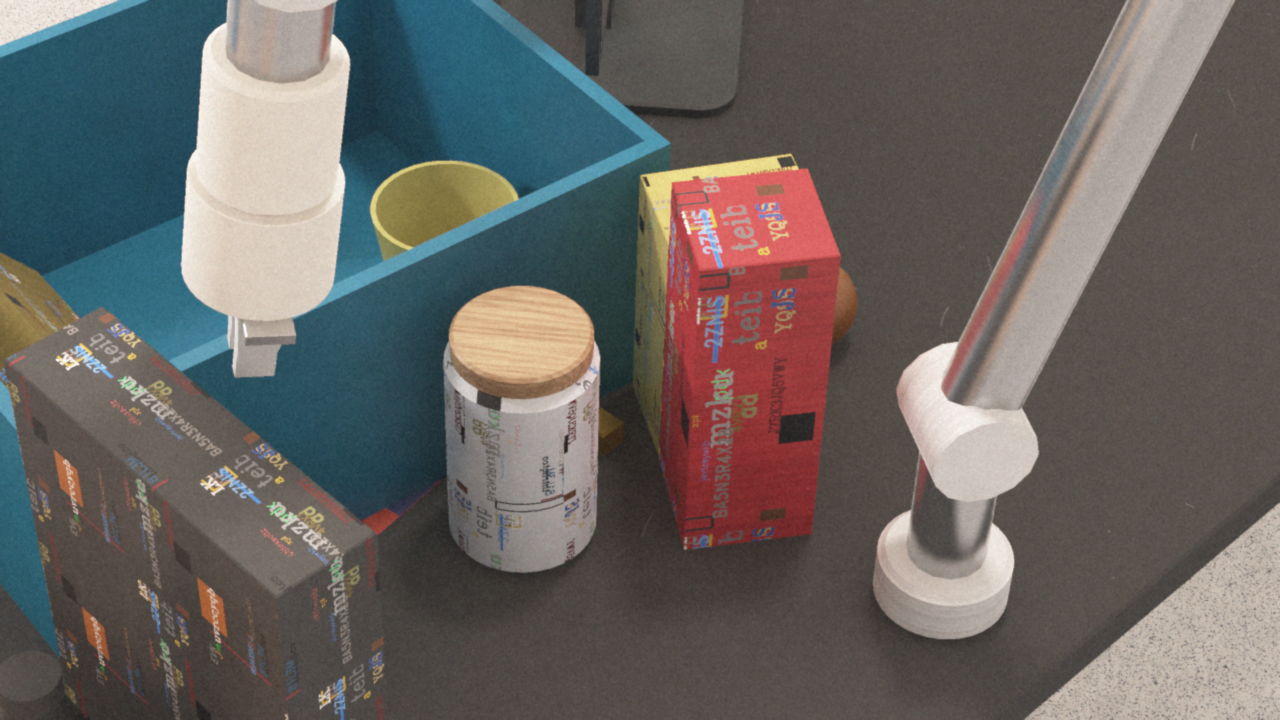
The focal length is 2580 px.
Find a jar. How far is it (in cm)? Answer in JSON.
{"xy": [522, 428], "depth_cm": 134.8}
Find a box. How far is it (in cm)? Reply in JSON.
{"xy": [746, 355], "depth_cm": 135.3}
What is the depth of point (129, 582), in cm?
117.7
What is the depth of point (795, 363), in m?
1.363
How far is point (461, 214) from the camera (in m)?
1.581
